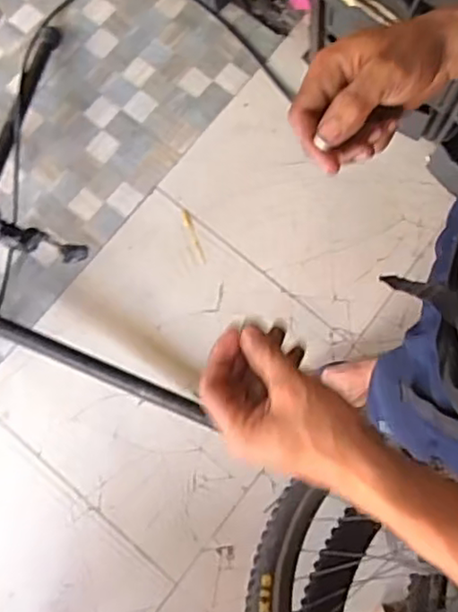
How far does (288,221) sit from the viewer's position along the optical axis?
1.458 meters

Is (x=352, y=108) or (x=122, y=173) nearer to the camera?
(x=352, y=108)

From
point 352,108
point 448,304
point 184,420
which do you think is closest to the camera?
point 352,108

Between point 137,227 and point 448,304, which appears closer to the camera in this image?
point 448,304

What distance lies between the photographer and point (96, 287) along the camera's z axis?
1489mm

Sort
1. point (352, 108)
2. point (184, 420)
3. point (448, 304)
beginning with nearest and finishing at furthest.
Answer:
point (352, 108) → point (448, 304) → point (184, 420)

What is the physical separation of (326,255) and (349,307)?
12.9 cm

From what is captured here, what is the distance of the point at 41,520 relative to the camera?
59.33 inches

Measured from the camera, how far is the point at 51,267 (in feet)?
5.041

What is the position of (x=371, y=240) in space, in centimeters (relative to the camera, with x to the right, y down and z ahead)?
(33.4, -15.7, 142.4)

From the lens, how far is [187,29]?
5.048 ft

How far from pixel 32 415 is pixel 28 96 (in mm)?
756

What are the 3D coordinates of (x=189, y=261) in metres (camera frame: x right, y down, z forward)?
(-0.086, -0.116, 1.486)

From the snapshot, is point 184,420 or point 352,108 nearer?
point 352,108

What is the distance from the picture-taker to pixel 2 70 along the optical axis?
1.579 meters

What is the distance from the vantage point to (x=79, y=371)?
1.444m

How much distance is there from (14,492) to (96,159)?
0.745 meters

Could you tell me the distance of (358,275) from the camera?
142.9 cm

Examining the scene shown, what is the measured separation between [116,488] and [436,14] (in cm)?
128.2

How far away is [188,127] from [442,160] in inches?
24.34

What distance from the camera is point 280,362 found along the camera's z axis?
454 mm

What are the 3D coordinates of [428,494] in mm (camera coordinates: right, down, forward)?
(131, 117, 422)

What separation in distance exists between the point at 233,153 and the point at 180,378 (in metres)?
0.524
